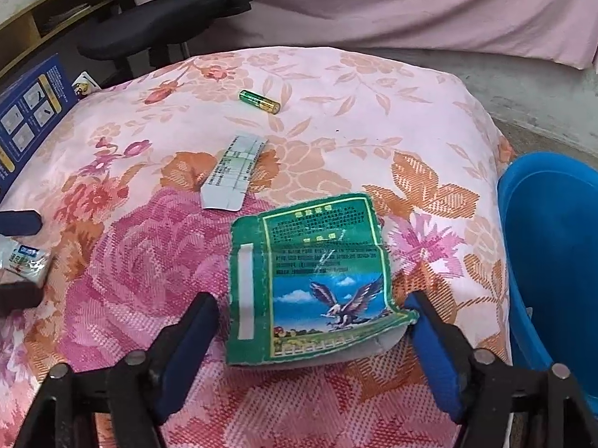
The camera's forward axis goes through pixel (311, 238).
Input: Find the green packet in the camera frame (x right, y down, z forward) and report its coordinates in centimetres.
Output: [0.2, 2.7, 11.3]
